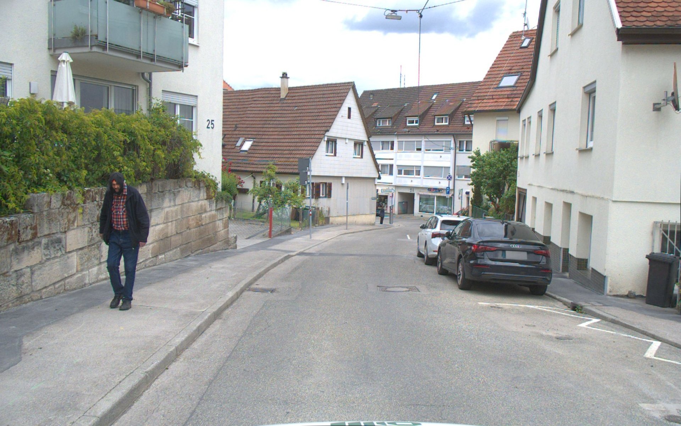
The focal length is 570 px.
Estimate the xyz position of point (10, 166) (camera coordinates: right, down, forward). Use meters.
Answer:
(-4.09, -0.50, 6.98)

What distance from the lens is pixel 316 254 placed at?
19.6 meters

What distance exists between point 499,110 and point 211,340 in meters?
31.4

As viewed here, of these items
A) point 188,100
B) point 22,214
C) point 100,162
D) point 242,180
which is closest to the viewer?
point 22,214

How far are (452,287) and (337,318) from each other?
425 centimetres

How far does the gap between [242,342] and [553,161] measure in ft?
42.8

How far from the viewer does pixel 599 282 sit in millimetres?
11848

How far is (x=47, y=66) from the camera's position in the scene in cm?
1231

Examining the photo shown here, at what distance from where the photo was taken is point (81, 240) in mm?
8554

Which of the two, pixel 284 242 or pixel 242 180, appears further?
pixel 242 180

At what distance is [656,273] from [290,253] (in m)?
11.4

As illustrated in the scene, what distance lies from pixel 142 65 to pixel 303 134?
2861cm

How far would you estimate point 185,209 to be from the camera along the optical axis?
13909 mm

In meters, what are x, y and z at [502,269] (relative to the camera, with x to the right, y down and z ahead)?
(2.98, 1.09, 10.92)

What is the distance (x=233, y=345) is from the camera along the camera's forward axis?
6.62m

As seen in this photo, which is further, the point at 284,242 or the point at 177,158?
the point at 284,242

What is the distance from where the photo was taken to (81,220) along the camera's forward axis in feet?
28.0

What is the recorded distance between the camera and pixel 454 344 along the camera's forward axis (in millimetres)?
6709

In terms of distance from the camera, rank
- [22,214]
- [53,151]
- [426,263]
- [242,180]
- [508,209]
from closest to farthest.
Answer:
1. [22,214]
2. [53,151]
3. [426,263]
4. [508,209]
5. [242,180]

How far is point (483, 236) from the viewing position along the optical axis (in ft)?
37.2

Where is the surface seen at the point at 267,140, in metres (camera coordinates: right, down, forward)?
(-5.92, -4.98, 43.30)

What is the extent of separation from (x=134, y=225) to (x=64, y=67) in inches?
239

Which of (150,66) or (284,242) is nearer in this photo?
(150,66)
